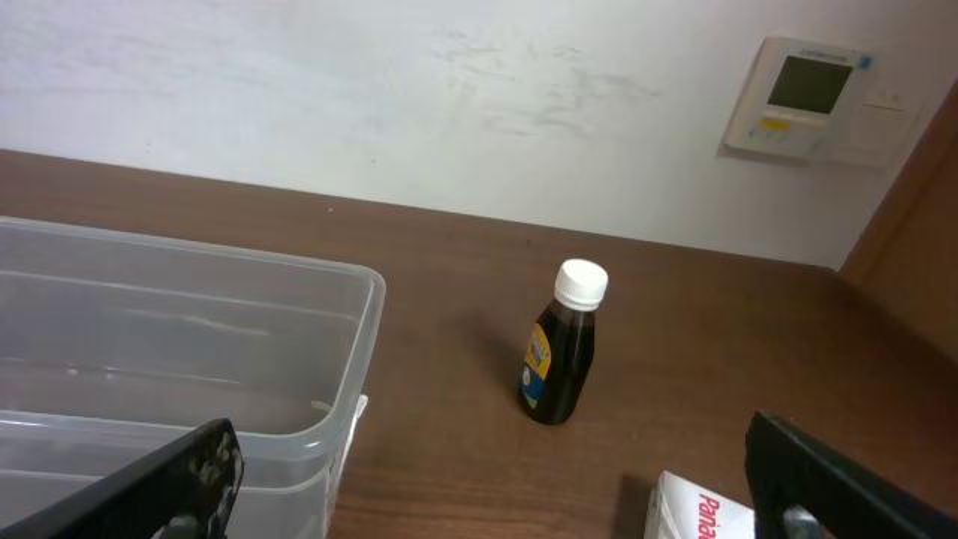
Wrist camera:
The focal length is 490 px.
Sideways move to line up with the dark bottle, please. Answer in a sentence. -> The lateral move that lines the hand up with the dark bottle is 5.2 cm right.
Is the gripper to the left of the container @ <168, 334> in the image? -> no
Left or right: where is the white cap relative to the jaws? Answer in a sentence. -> To center on the white cap, the arm must translate right.
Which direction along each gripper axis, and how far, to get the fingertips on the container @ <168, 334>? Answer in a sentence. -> In the end effector's frame, the offset from the fingertips to the container @ <168, 334> is 19.0 cm left, 8.9 cm down and 17.9 cm forward.
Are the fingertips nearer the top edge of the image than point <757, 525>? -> Yes.
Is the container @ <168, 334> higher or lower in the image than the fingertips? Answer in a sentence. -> The container @ <168, 334> is higher in the image.
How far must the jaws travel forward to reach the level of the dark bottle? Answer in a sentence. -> The axial distance from the jaws to the dark bottle is 18.7 cm.
